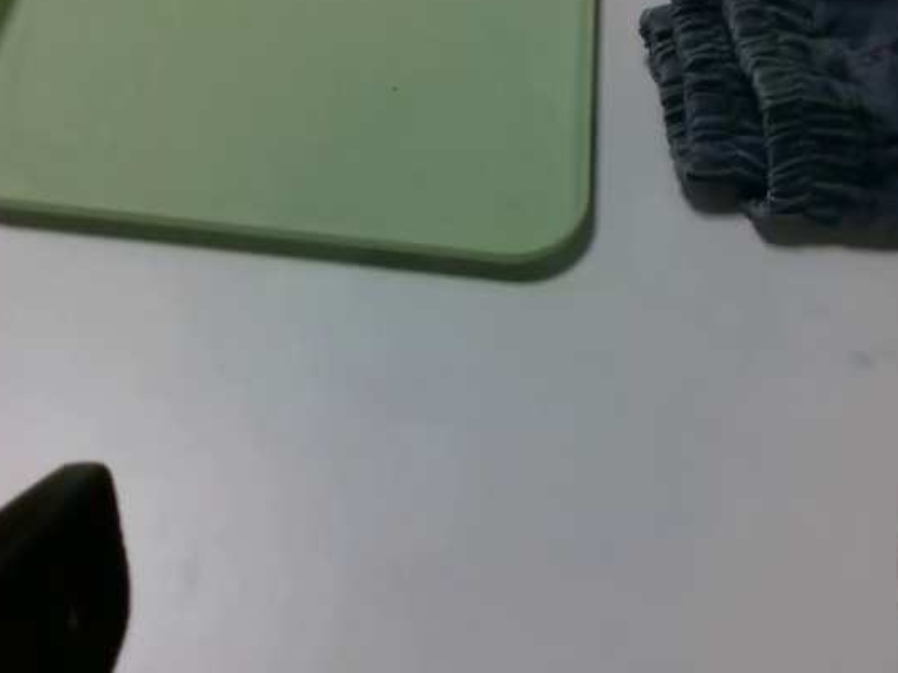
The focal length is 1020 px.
how much further does the gripper need to advance to be level with the tray seen at <334, 61>
Answer:
334 millimeters
Measure the gap from the fingertips to the gathered denim.
Answer:
325 millimeters
How far is the tray seen at <334, 61> laterally from where the fingertips are?
Answer:
61 millimeters left
